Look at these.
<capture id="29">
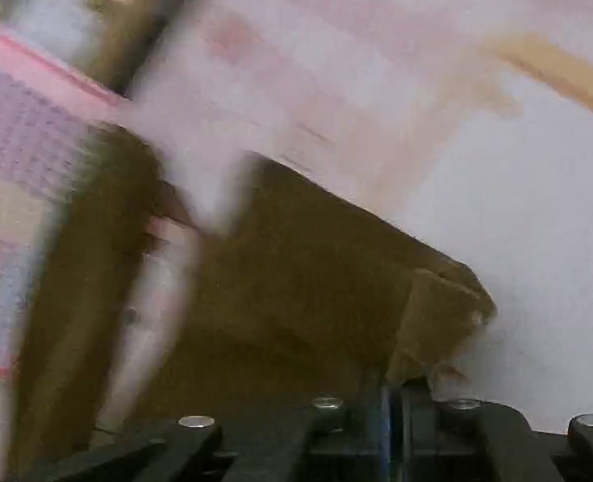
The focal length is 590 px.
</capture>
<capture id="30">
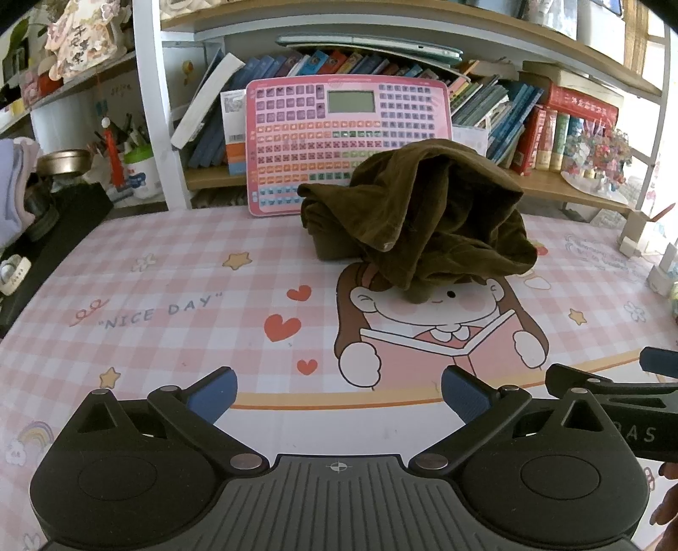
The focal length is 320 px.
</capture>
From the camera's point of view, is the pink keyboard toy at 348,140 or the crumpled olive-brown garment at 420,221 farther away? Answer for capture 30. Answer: The pink keyboard toy is the more distant one.
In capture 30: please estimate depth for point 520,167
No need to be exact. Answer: The depth is 0.50 meters.
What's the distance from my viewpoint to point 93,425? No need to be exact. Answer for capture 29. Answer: Somewhere near 0.37 meters.
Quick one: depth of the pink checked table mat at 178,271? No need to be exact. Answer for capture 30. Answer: The camera is 0.35 meters from the pink checked table mat at 178,271.
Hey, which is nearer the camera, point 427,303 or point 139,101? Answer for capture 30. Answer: Point 427,303 is closer to the camera.
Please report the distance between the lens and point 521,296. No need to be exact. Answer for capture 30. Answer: Point 521,296 sits about 0.31 meters away.
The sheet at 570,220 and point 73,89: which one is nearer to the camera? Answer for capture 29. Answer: The sheet at 570,220 is closer to the camera.
